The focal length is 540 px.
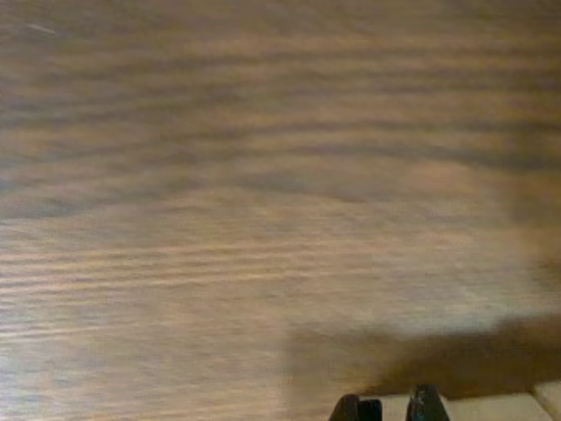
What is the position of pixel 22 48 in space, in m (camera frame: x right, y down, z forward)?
(-0.056, -0.036, 0.131)

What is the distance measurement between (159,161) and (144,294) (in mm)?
34

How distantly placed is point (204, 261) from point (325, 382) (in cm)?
4.9

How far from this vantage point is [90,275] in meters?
0.143

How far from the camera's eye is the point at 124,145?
5.37 inches

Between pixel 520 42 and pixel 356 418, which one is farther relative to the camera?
pixel 520 42

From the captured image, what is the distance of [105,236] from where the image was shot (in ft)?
0.463

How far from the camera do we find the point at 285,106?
0.136 meters

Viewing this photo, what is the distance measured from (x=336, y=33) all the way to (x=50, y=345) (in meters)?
0.107

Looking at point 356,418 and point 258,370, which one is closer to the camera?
point 356,418

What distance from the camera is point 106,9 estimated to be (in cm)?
13.0

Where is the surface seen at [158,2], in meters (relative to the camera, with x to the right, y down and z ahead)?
(-0.027, -0.047, 0.130)

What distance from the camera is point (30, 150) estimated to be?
0.136 metres

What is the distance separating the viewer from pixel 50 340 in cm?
14.7

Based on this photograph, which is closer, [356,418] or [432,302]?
[356,418]

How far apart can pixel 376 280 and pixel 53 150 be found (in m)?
0.086

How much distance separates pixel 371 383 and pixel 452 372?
0.98 inches

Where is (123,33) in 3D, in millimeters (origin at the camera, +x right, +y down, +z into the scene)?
(-35, -40, 131)

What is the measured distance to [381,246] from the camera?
14.4cm

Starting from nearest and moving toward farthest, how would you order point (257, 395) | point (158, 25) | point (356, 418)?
1. point (356, 418)
2. point (158, 25)
3. point (257, 395)

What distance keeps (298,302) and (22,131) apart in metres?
0.077

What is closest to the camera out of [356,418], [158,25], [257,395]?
[356,418]

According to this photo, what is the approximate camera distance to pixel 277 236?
0.468ft
